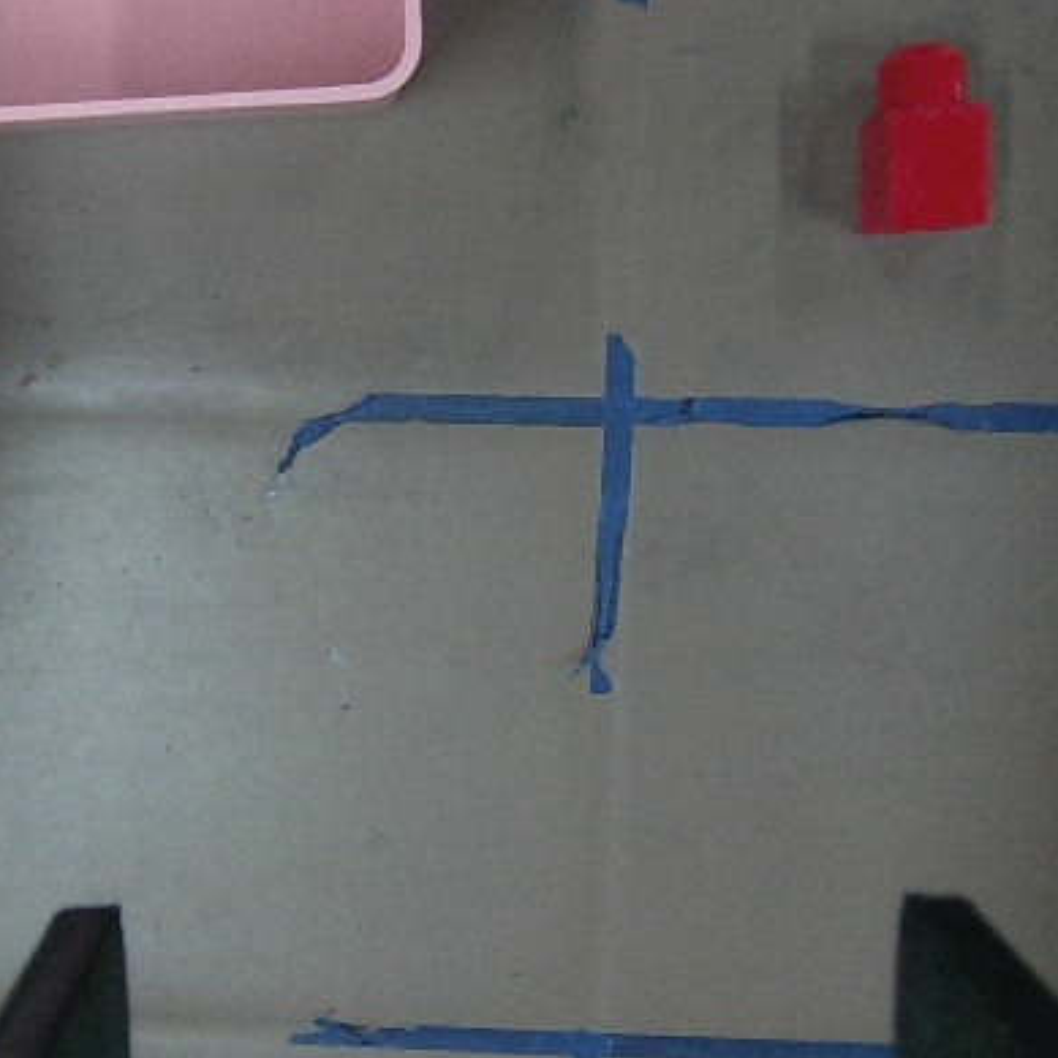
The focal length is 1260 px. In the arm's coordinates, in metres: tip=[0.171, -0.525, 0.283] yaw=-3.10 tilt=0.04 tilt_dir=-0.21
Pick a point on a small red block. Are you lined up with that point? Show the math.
Small red block: pixel (928, 134)
Where the gripper would land: (484, 566)
Offset right in the image ≈ 0.137 m
Offset up in the image ≈ 0.136 m
Image right, in the arm's axes = (cos(yaw), sin(yaw)) = (cos(-3.10), sin(-3.10)) = (-0.999, -0.042)
Image up, in the arm's axes = (-sin(yaw), cos(yaw)) = (0.042, -0.999)
Move = offset right × image right + offset up × image up = 0.137 × (-0.999, -0.042) + 0.136 × (0.042, -0.999) = (-0.131, -0.142) m
New position = tip + move = (0.171, -0.525) + (-0.131, -0.142) = (0.040, -0.667) m
Distance to move = √((-0.131)² + (-0.142)²) = 0.193 m
Lined up (within 0.02 m)? 0.193 ≥ 0.02, so no
